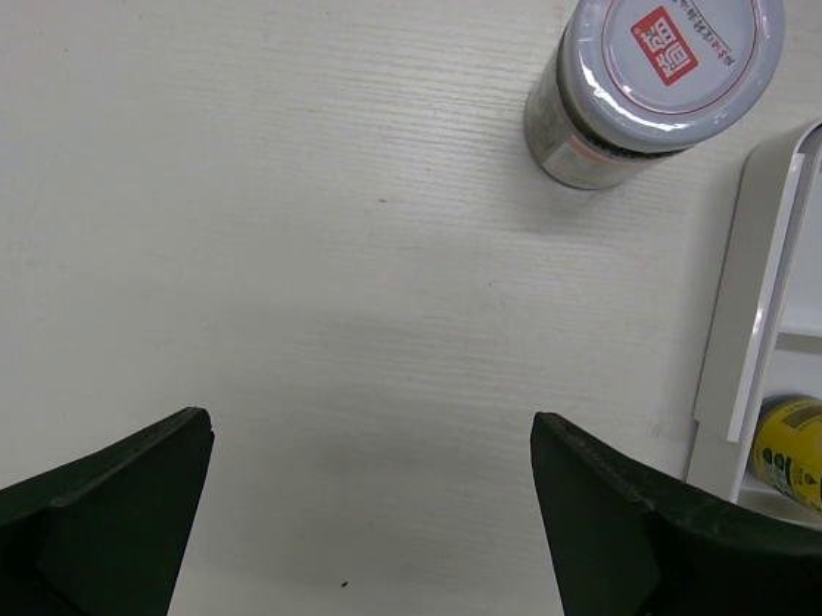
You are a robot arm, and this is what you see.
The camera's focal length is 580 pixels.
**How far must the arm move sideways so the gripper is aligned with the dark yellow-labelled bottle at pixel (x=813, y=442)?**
16.8 cm to the right to line up with the dark yellow-labelled bottle at pixel (x=813, y=442).

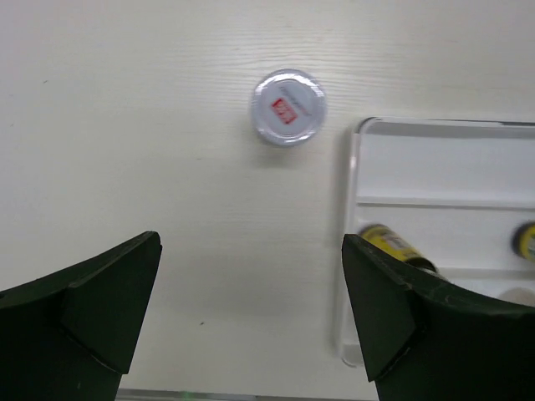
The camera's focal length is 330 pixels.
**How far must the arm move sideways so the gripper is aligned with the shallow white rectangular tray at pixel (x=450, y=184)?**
21.2 cm to the right to line up with the shallow white rectangular tray at pixel (x=450, y=184).

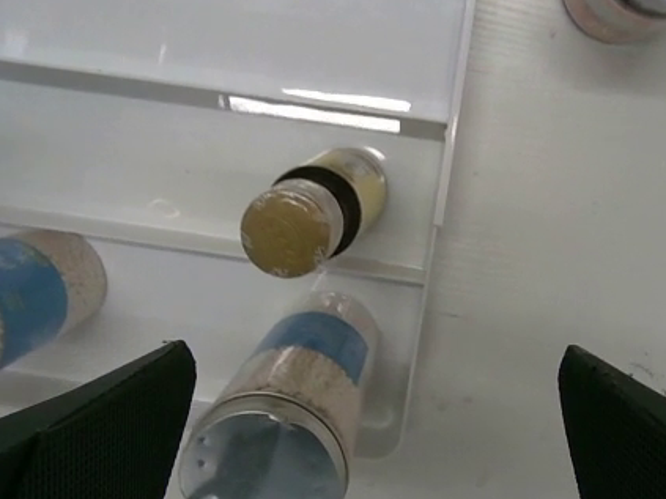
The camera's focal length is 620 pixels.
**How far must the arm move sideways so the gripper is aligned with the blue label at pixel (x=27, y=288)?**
16.9 cm to the left to line up with the blue label at pixel (x=27, y=288).

